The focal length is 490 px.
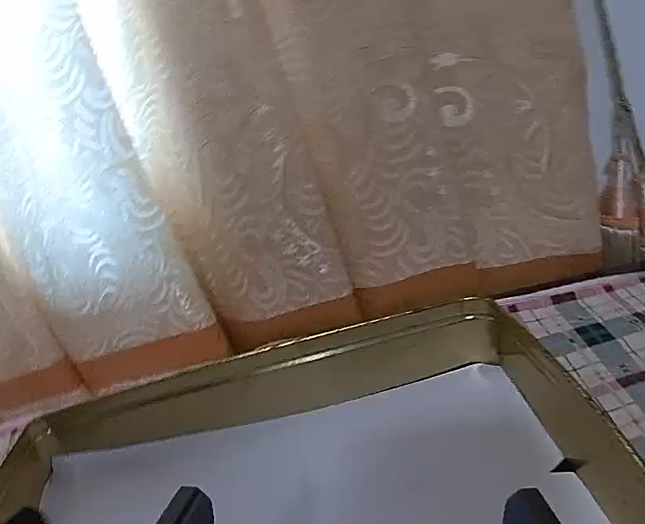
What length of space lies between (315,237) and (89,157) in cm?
17.1

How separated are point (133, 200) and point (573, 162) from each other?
31.8 centimetres

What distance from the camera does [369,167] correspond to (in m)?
0.329

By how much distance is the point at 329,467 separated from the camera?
223 mm

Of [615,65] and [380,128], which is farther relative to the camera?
[615,65]

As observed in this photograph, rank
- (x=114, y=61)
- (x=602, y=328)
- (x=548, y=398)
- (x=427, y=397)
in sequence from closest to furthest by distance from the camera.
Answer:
(x=548, y=398)
(x=427, y=397)
(x=602, y=328)
(x=114, y=61)

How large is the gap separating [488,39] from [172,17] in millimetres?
209

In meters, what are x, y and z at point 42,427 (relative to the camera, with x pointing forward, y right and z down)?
(0.257, -0.177, 0.093)

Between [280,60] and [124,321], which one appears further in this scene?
[124,321]

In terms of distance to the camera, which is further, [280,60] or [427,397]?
[280,60]

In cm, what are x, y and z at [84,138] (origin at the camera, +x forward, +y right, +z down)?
(30.4, -16.2, -9.2)

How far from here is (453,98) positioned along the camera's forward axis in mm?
312

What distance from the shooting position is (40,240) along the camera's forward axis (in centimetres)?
33.3

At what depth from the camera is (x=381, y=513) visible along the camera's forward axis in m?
0.185

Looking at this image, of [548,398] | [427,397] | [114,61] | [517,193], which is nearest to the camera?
[548,398]

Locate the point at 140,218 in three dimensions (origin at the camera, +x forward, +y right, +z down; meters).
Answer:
(0.332, -0.128, -0.035)

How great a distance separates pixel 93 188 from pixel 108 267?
0.204 ft

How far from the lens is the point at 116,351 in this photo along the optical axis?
1.233 ft

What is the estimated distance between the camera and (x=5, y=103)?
291 mm

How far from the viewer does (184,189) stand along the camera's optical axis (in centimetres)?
34.3

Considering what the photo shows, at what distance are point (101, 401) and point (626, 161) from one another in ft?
1.490

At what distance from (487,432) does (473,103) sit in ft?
0.713

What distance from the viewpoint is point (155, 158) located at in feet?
1.090
